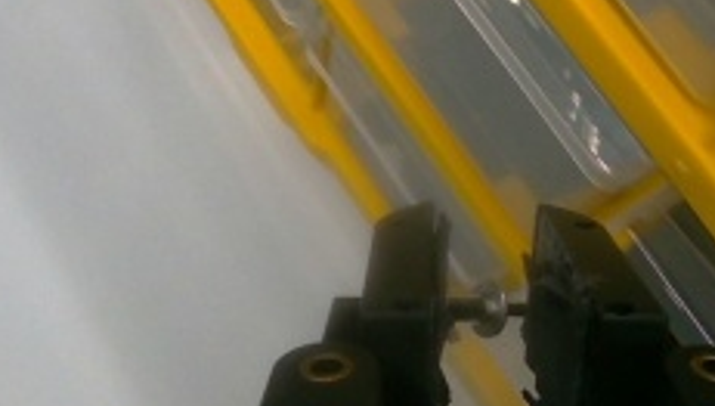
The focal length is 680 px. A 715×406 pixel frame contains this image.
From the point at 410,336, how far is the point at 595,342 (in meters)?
0.021

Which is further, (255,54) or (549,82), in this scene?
(255,54)

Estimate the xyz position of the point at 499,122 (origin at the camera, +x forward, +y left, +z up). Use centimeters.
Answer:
(19.9, -4.3, 2.4)

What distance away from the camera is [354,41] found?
24.3 cm

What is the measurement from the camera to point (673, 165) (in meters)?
0.132

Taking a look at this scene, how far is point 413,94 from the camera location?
0.234 metres

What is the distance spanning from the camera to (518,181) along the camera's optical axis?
20.7 cm

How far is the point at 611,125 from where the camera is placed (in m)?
0.144

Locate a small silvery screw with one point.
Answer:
(481, 311)

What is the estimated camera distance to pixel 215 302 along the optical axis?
1.058 feet

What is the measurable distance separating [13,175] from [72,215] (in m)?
0.034

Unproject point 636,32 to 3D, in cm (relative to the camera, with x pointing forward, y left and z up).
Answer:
(13.3, -5.7, 3.5)

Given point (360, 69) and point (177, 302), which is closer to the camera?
point (360, 69)

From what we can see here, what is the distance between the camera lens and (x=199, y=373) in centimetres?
31.1

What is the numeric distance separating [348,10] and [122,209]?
0.158 meters

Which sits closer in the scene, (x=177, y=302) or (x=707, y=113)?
(x=707, y=113)

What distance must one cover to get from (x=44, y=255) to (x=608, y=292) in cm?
29.9

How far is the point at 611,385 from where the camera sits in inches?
2.93
